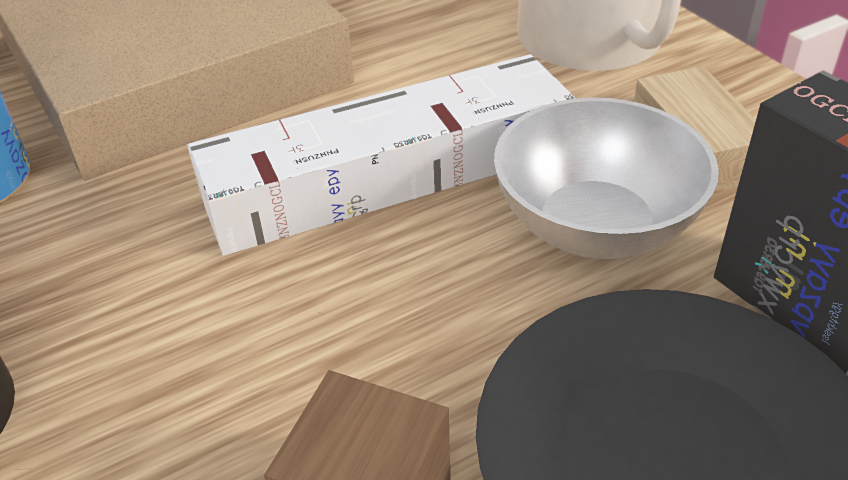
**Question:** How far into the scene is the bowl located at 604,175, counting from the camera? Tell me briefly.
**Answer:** It's roughly 17.3 inches from the lens.

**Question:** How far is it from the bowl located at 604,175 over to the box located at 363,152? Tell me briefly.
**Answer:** Roughly 4.8 inches in a straight line.

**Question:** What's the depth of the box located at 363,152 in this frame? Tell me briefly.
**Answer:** It's 16.2 inches away.

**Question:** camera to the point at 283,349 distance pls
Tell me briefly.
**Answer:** Its depth is about 14.6 inches.

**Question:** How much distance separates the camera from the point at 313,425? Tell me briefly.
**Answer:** I'd estimate 11.4 inches.

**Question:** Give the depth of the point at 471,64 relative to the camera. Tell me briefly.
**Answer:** Looks like 21.0 inches.

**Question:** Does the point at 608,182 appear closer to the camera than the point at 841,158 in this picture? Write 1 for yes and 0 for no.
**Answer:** 0

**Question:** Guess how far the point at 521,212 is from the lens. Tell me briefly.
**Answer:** About 15.1 inches.

